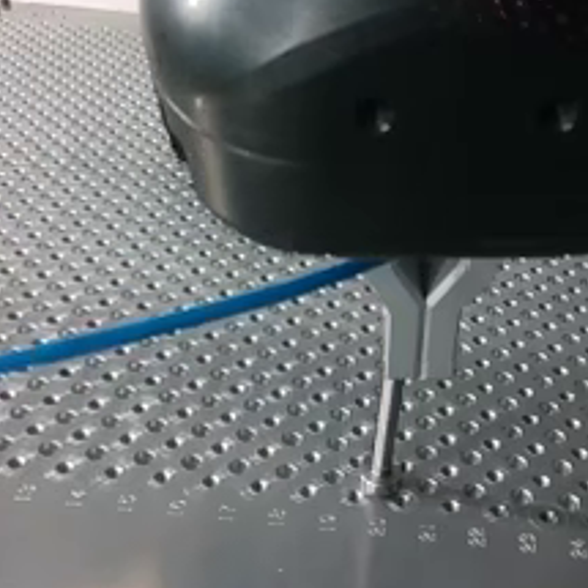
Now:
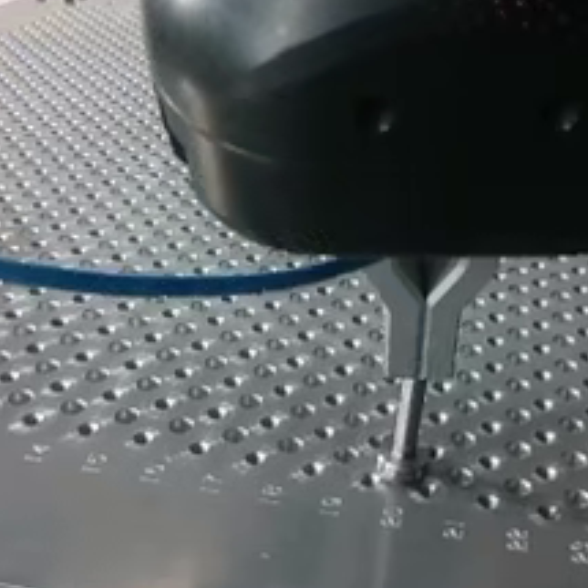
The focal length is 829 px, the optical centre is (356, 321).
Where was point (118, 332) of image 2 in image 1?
[121, 377]
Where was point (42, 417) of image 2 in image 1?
[72, 464]
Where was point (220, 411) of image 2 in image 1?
[223, 446]
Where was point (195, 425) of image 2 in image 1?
[203, 460]
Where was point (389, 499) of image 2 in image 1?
[373, 511]
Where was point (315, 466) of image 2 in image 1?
[310, 488]
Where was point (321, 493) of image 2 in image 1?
[318, 512]
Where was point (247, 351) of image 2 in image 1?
[236, 387]
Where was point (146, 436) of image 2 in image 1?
[165, 474]
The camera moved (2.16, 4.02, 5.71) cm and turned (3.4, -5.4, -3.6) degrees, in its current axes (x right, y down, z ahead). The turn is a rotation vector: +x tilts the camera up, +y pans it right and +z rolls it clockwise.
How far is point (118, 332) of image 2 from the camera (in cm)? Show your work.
Match in image 1: (121, 377)
Lens distortion: small
Corrected for the turn = (121, 377) rotated by (-3.4, 5.4, 3.6) degrees = (198, 413)
Shift in y = 413 - 332 = 81 px
Pixels from centre = 413 - 321 = 92 px
Depth = (focal length * move down - pixels from centre * move ahead) / shift = (829 * 4.02 - 92 * 5.71) / 81 = (3332.58 - 525.32) / 81 = 2807.26 / 81 = 34.7 cm
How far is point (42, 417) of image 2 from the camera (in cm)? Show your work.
Match in image 1: (72, 464)
Lens distortion: small
Corrected for the turn = (72, 464) rotated by (-3.4, 5.4, 3.6) degrees = (144, 495)
Shift in x = 144 - 42 = 102 px
Pixels from centre = 144 - 356 = -212 px
Depth = (focal length * move right - pixels from centre * move ahead) / shift = (829 * 2.16 - (-212) * 5.71) / 102 = (1790.64 - (-1210.52)) / 102 = 3001.16 / 102 = 29.4 cm
